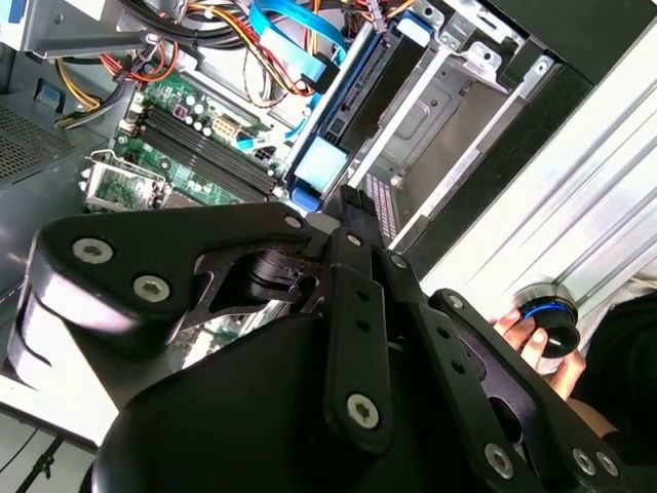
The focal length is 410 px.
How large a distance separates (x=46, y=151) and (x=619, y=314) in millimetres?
798

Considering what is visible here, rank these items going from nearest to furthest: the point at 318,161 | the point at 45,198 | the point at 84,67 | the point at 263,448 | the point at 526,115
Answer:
the point at 263,448 < the point at 526,115 < the point at 318,161 < the point at 45,198 < the point at 84,67

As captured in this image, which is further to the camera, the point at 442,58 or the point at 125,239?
the point at 442,58

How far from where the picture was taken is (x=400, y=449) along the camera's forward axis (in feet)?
0.232

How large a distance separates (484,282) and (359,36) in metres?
0.318

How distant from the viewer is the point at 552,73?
0.610ft

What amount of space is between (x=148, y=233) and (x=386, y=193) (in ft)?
0.971

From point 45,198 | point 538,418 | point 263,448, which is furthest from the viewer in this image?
point 45,198

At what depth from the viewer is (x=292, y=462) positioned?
6.1 centimetres

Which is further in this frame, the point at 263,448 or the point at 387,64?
the point at 387,64

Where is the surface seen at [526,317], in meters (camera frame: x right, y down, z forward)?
(0.206, 0.076, 0.419)

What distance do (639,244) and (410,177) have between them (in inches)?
9.78

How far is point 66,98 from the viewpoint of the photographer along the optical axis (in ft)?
1.225

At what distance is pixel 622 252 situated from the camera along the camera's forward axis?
40.9 centimetres

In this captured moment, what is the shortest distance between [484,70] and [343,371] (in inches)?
7.66

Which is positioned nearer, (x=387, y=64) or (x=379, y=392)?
(x=379, y=392)

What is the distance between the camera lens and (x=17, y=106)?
0.353 metres

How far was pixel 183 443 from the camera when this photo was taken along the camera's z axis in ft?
0.182

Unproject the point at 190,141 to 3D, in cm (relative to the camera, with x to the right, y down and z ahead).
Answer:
(-12.4, -9.4, 36.7)

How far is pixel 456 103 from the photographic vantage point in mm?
352

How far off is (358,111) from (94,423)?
192 millimetres

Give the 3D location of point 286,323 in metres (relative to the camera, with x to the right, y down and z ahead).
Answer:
(-0.009, 0.017, 0.086)

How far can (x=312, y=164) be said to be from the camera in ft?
0.758
